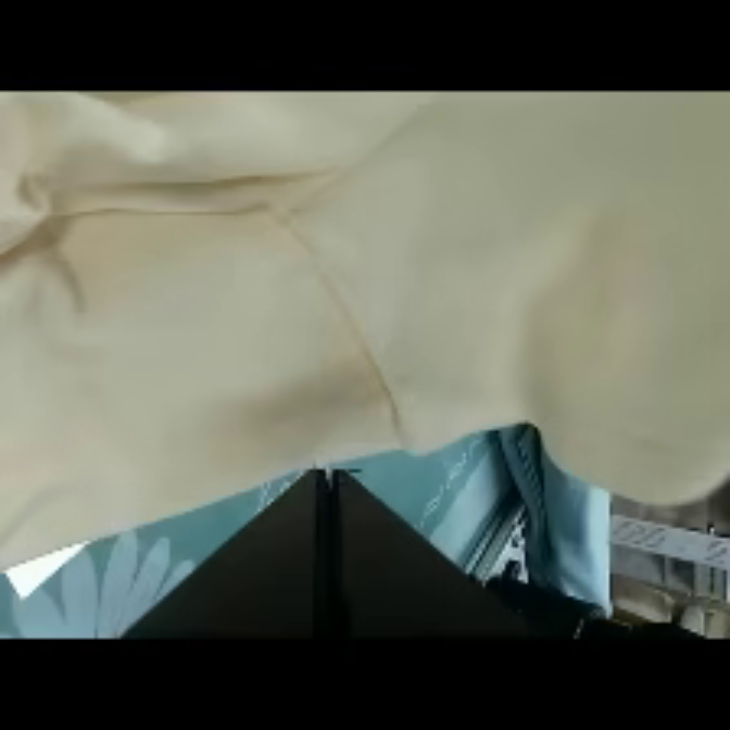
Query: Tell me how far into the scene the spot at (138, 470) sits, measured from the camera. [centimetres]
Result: 28.2 centimetres or so.
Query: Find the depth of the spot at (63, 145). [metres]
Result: Depth: 0.244 metres.
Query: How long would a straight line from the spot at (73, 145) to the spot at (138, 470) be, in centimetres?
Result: Roughly 11.4 centimetres in a straight line.
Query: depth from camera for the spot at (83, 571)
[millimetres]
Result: About 274 millimetres from the camera.
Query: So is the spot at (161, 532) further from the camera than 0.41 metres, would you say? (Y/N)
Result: N.
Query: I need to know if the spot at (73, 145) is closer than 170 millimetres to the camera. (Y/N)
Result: N.
